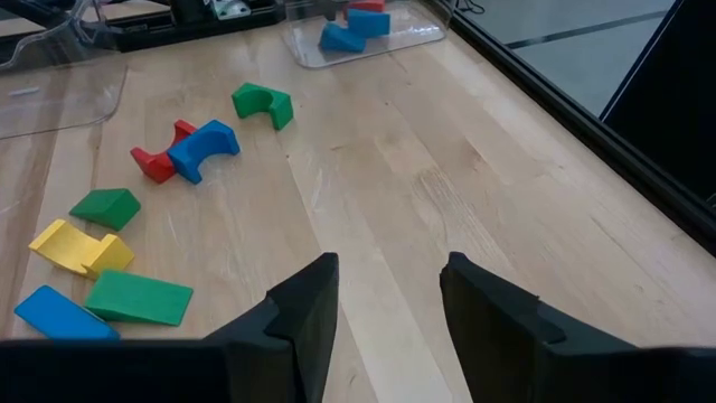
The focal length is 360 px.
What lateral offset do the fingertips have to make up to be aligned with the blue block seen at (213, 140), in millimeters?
Left: 161 mm
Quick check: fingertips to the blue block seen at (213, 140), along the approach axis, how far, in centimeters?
27.1 cm
